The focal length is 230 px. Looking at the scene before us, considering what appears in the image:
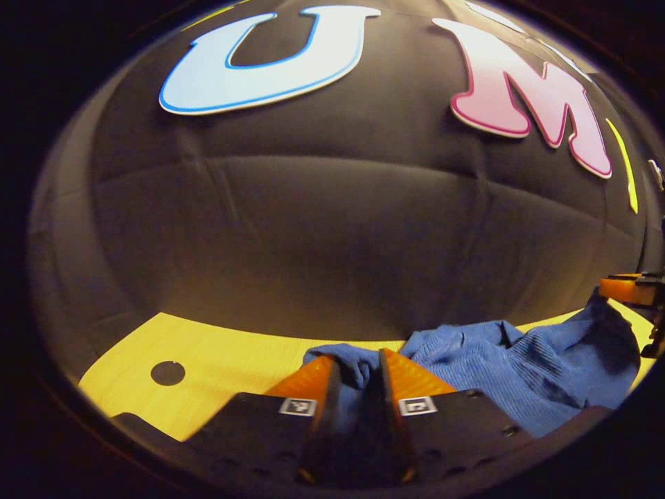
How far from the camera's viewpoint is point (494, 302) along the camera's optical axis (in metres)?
0.236

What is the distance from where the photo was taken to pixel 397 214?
0.212 meters

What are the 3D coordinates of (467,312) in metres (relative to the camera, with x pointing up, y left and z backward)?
(-0.097, -0.180, -0.246)

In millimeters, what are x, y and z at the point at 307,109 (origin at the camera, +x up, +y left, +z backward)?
(157, 30, -178)

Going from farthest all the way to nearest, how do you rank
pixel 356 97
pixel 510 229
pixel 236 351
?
pixel 236 351 → pixel 510 229 → pixel 356 97

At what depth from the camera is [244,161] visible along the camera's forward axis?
0.659 feet

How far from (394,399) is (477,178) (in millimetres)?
237

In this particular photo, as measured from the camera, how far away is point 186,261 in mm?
254

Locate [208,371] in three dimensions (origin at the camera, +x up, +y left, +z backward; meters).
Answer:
(-0.168, 0.160, -0.205)

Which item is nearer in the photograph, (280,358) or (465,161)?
(465,161)

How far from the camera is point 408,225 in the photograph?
21.4cm

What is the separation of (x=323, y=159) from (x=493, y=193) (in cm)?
19.0

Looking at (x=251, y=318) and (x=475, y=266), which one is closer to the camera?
(x=475, y=266)

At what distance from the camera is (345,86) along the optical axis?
0.166 m

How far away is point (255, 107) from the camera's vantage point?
0.580 ft

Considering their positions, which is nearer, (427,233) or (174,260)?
(427,233)

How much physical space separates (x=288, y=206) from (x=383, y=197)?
95 millimetres

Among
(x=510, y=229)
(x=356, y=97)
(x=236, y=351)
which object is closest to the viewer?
(x=356, y=97)

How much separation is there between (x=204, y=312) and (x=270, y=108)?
31.7cm

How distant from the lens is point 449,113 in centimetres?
16.6

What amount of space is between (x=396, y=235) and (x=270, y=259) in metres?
0.139

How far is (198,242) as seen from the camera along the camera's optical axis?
0.241m

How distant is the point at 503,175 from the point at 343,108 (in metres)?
0.195
